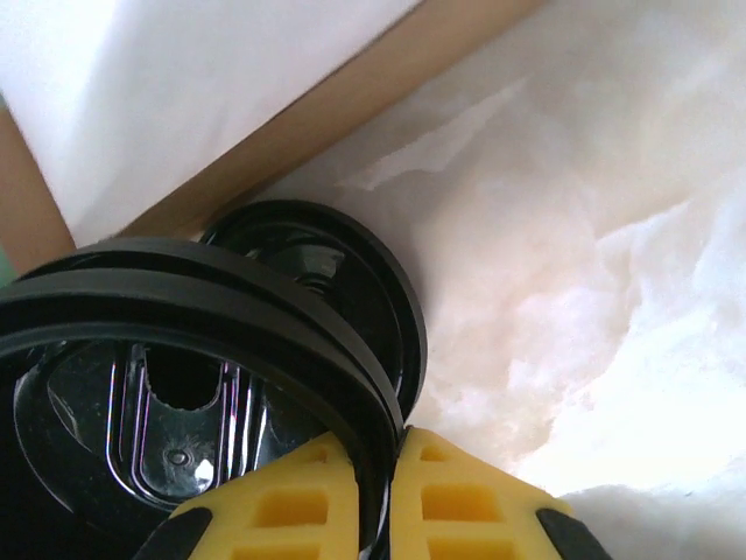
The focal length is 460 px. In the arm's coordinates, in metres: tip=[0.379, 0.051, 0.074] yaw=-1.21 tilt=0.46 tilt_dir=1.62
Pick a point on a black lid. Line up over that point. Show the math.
Black lid: at (199, 338)
Where the gripper would land: (460, 338)
Error right in the image ≈ -0.014 m
Error up in the image ≈ 0.036 m
Image right, in the arm's axes = (cos(yaw), sin(yaw)) = (cos(-1.21), sin(-1.21)) = (0.353, -0.936)
Image up, in the arm's axes = (-sin(yaw), cos(yaw)) = (0.936, 0.353)
Move = error right * image right + error up * image up = -0.014 * (0.353, -0.936) + 0.036 * (0.936, 0.353) = (0.029, 0.026) m
Goal = tip + move = (0.379, 0.051) + (0.029, 0.026) = (0.408, 0.077) m
Distance to move = sqrt(0.029^2 + 0.026^2) = 0.039 m
Lined up before the move (within 0.02 m)? 0.039 >= 0.02, so no
